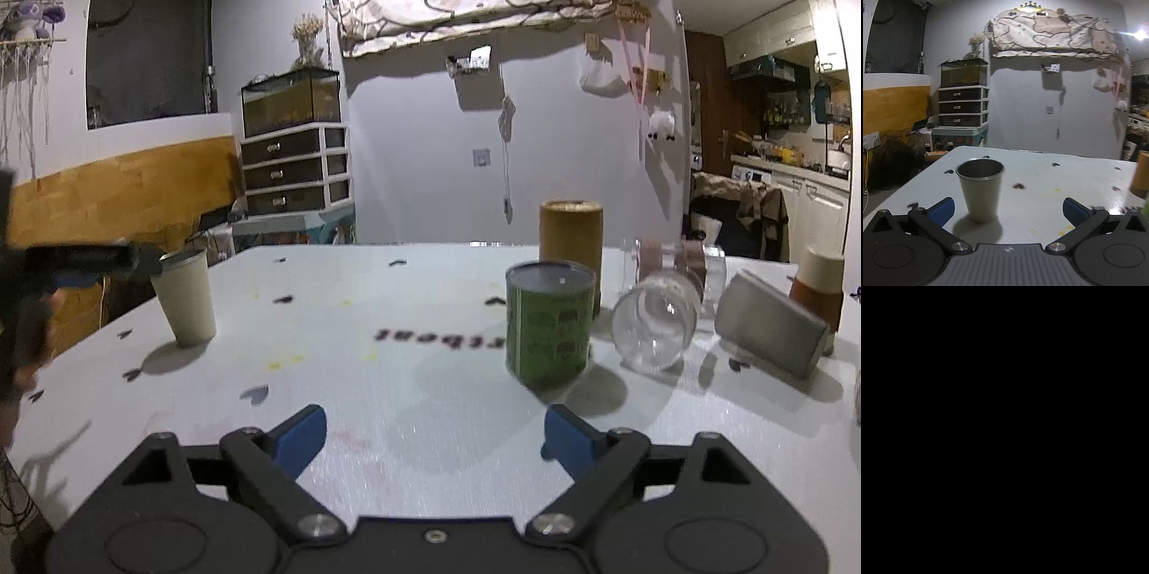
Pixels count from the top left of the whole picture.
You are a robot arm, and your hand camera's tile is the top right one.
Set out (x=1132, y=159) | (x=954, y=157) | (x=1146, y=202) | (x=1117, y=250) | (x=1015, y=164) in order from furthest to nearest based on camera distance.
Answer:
(x=1132, y=159), (x=954, y=157), (x=1015, y=164), (x=1146, y=202), (x=1117, y=250)

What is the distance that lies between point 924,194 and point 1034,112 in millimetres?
988

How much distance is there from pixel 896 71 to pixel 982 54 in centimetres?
66.0

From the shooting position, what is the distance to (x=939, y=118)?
1.09 meters

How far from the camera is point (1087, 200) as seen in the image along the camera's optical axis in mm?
337

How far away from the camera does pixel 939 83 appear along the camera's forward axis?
1.25 metres

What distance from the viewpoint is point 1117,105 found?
3.287ft

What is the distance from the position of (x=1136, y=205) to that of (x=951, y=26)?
5.305 feet

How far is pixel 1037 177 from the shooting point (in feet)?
1.46

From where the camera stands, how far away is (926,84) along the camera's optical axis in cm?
122.5

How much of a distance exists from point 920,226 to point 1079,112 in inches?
47.93

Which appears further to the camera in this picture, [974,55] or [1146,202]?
[974,55]

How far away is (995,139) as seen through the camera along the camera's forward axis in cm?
128.5

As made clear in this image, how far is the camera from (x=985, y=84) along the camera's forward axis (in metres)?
1.13

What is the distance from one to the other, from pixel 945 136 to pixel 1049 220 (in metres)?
0.92

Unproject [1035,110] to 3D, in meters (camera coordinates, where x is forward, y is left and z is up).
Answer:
(1.174, -0.210, 0.237)

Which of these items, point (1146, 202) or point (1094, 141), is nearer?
point (1146, 202)

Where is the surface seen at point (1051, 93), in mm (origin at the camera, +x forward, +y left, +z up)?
(1113, -320, 364)

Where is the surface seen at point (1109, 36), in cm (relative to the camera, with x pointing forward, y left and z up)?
(83.1, -73.8, 80.7)

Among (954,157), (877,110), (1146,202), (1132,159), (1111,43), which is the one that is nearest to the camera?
(1146,202)

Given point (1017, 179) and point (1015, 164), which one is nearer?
point (1017, 179)

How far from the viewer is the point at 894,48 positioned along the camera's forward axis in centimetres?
84.3

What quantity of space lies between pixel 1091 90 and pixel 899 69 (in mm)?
1414
